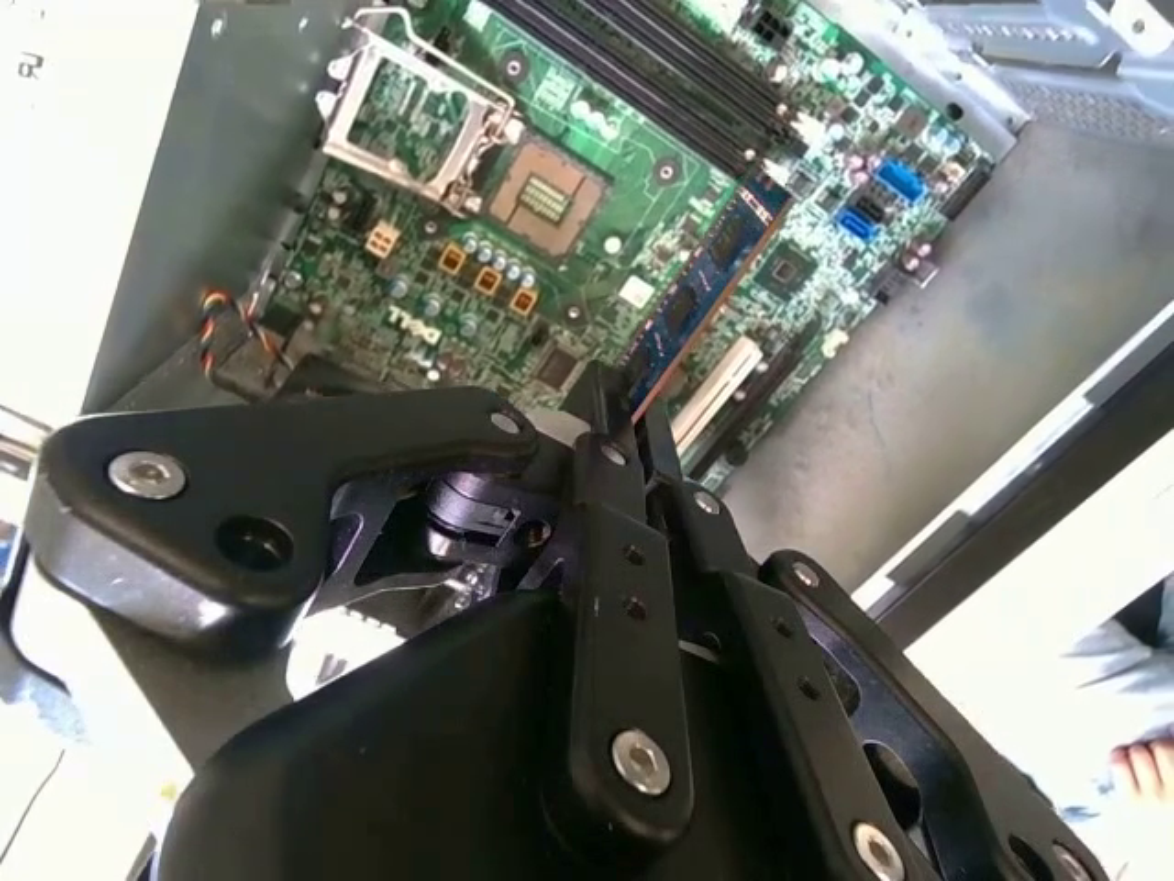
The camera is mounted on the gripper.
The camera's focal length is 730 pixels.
From where this photo was taken, how far away is the processor chip at <547, 197>? Roughly is fine. Reply in plain English.
Answer: Looks like 32 cm.
Jaw opening for the processor chip at <547, 197>? Roughly is fine. Reply in plain English.
Answer: Around 4 cm across.
